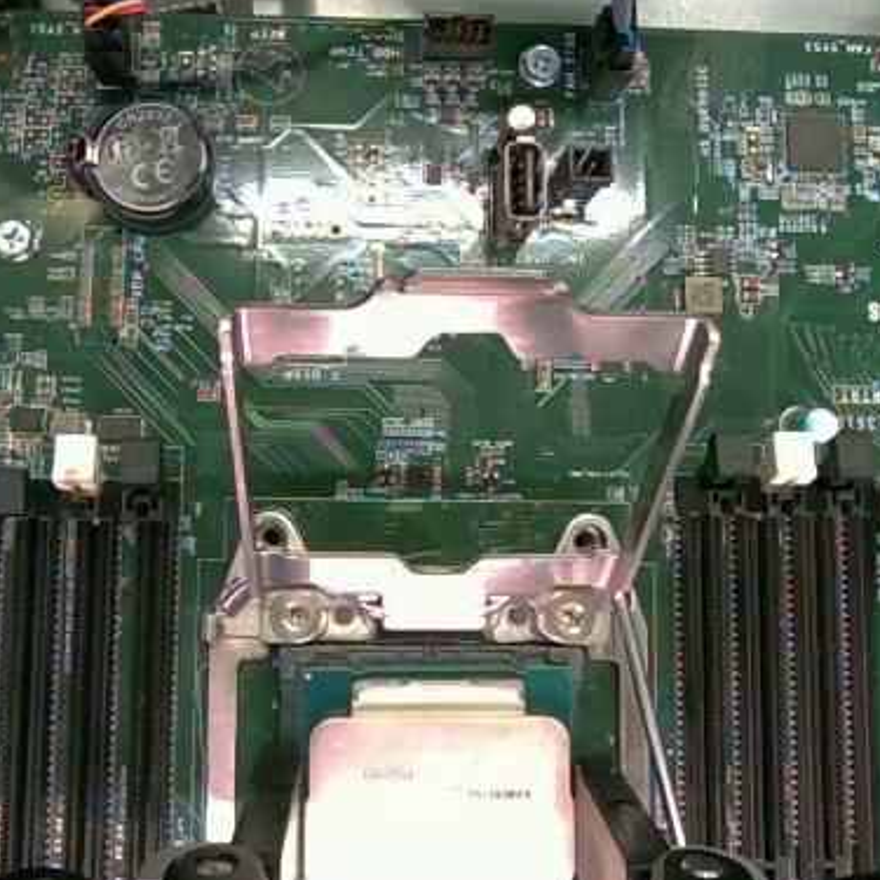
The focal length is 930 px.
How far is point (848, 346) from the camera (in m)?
0.170
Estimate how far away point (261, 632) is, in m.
0.155
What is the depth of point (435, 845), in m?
0.145
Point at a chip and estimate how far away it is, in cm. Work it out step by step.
Location: (815, 137)
Endpoints: (784, 143), (843, 143)
Size in pixels = 843 - 784 = 59 px
Real size ≈ 1.1 cm
Distance from the camera = focal length * real size / size in pixels = 930 * 1.1 / 59 = 17.3 cm
